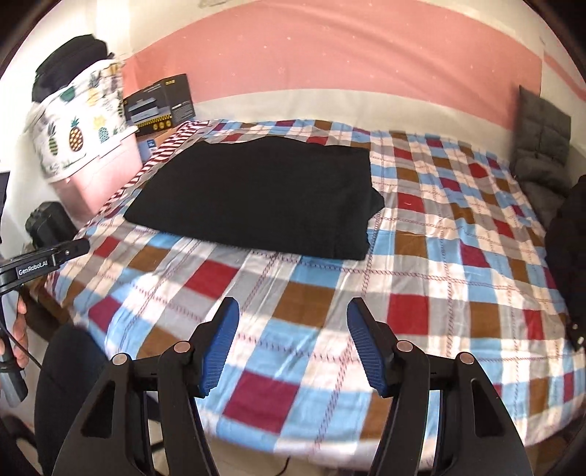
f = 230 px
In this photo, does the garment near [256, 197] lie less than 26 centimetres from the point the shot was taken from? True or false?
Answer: false
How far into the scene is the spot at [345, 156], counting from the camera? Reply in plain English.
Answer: Somewhere near 44.3 centimetres.
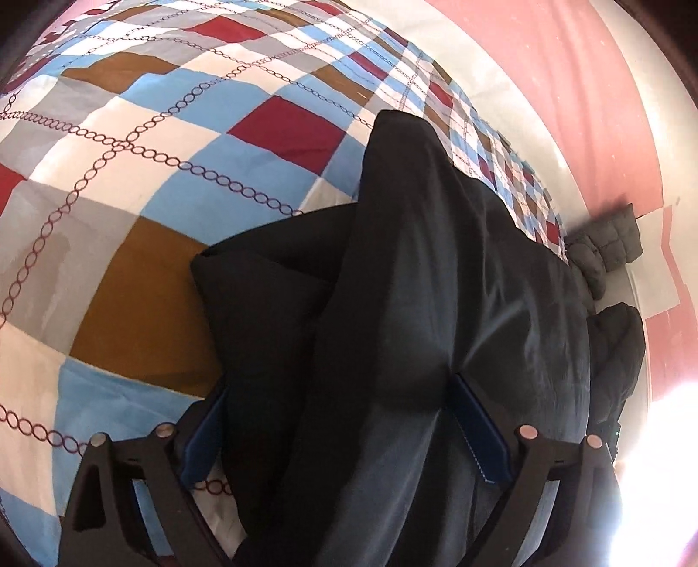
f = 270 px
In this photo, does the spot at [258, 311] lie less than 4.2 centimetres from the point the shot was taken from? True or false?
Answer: false
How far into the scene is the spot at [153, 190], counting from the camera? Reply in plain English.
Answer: Somewhere near 10.9 centimetres.
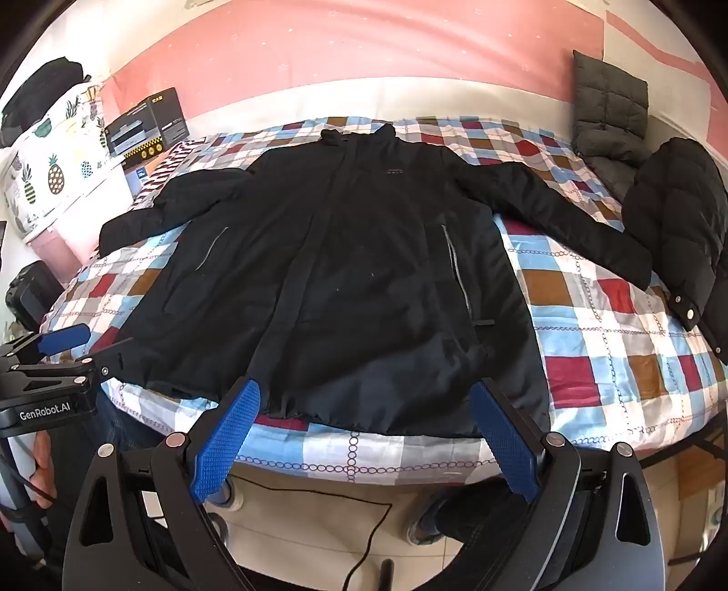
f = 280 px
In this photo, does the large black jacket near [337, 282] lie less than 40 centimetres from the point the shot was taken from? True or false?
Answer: true
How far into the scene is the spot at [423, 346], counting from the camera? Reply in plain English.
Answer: Somewhere near 23.4 centimetres.
